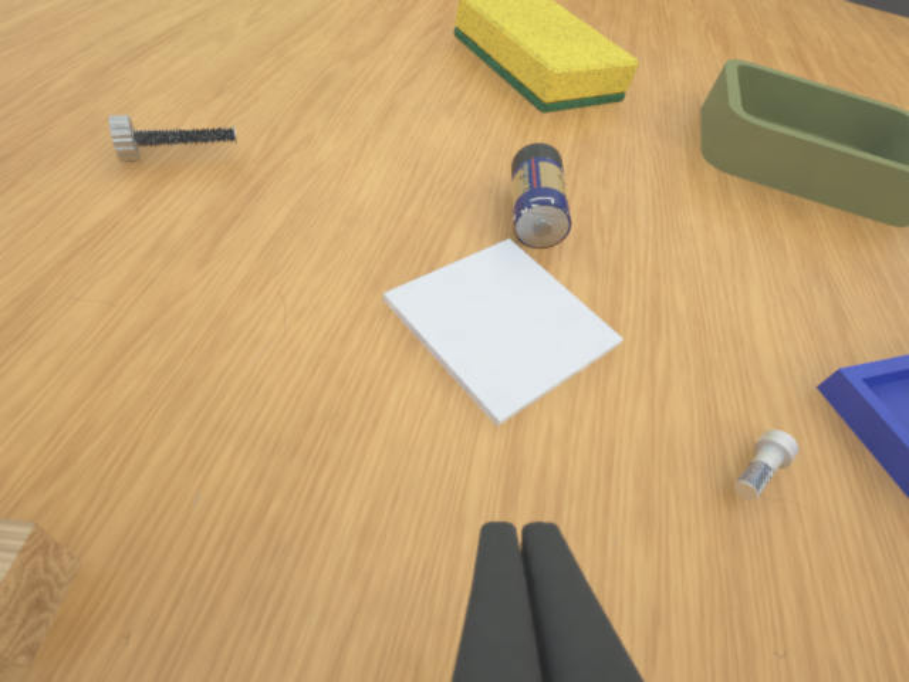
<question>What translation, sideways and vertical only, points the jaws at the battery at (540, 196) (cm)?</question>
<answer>2.4 centimeters to the right / 4.9 centimeters up.</answer>
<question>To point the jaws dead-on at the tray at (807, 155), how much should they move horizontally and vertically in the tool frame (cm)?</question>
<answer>18.8 centimeters to the right / 6.5 centimeters up.</answer>
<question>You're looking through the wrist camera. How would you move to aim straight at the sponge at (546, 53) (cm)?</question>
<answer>4.0 centimeters to the right / 12.5 centimeters up.</answer>
